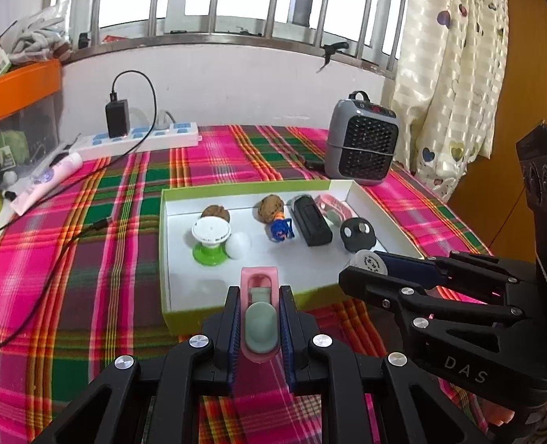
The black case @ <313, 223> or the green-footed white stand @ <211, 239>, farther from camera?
The black case
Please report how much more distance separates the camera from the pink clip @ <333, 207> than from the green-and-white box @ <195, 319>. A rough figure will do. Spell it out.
Fourteen centimetres
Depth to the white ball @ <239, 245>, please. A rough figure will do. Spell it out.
Twenty-one centimetres
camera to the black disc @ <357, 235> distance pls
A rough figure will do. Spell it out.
Twenty-five centimetres
